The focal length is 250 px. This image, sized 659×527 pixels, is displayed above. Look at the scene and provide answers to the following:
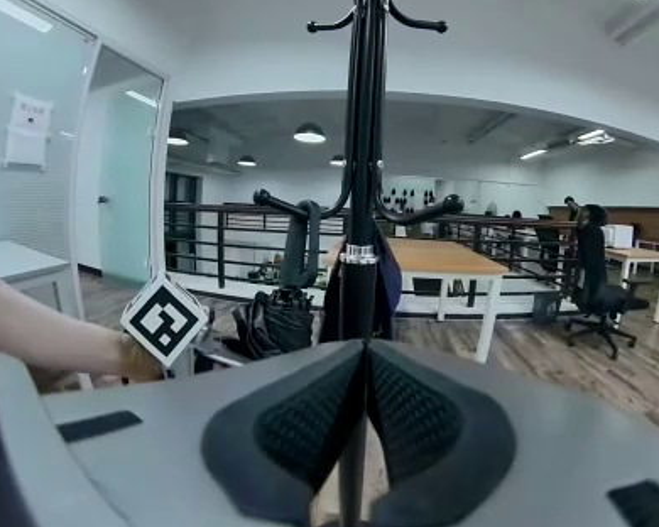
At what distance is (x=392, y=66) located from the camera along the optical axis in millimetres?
1880

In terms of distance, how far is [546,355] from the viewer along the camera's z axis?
161.1 cm

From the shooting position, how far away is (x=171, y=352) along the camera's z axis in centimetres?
23.6

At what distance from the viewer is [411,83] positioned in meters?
1.900

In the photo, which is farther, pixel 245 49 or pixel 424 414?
pixel 245 49

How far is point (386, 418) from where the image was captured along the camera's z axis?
0.330 feet

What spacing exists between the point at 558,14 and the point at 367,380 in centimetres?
368.8

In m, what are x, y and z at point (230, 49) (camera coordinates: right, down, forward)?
(-1.126, -2.156, 2.042)

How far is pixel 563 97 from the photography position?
1.603 m

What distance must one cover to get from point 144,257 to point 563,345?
424.6cm

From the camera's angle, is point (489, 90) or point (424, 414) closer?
point (424, 414)

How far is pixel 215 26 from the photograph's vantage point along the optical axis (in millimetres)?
1958

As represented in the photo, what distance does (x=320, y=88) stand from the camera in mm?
2039

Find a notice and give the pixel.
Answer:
[32,130]

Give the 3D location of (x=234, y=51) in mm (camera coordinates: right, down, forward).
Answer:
(-1082, -2128, 2043)

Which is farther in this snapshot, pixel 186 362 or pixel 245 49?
pixel 245 49

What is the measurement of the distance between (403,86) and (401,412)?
2.563 meters

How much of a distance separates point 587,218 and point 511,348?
4.146ft
